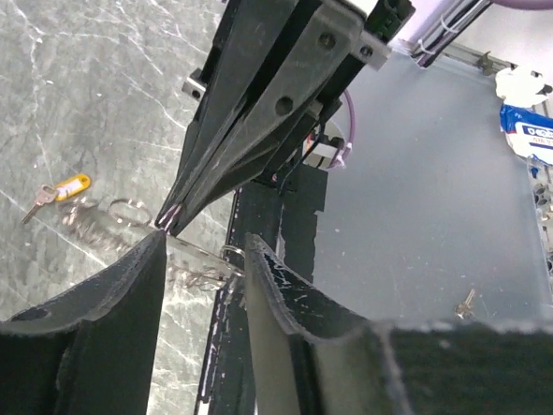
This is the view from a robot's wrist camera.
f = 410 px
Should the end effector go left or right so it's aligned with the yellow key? From what I can see, left.
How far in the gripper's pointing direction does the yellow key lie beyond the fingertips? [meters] I'd say 0.236 m.
